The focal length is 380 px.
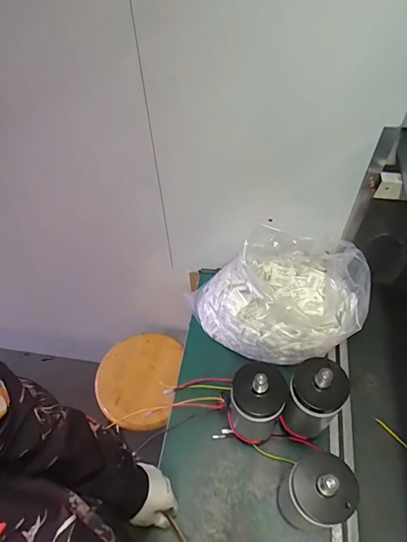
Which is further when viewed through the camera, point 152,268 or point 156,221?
point 152,268

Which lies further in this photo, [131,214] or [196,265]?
[196,265]

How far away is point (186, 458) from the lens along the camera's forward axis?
26.70 inches

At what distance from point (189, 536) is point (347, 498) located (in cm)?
29.7

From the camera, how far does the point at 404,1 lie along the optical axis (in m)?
0.447

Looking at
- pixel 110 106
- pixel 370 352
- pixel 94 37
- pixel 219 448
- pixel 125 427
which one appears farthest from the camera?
pixel 125 427

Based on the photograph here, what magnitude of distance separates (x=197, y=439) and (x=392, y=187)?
0.548 metres

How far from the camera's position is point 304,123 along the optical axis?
501mm

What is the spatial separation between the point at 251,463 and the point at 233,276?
33.9cm

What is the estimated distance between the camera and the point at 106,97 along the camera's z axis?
388mm

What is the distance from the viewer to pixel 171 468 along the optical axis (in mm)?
674

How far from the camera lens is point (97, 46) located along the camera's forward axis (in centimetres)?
28.0

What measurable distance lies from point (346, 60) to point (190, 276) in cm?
58.3

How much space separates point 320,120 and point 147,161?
0.848 feet

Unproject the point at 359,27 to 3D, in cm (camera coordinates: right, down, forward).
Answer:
(18.3, -28.4, 44.2)

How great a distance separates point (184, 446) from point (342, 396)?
1.003 ft

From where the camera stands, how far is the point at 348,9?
420 mm

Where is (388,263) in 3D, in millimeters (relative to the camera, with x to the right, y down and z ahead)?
(382, -15, 783)

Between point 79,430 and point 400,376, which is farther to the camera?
point 400,376

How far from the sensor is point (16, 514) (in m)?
0.251

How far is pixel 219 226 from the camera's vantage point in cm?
83.7

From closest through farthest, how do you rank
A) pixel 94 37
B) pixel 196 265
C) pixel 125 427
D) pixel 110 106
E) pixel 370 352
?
1. pixel 94 37
2. pixel 110 106
3. pixel 370 352
4. pixel 196 265
5. pixel 125 427

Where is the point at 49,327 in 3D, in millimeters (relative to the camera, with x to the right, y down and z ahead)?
(-393, 145, 967)
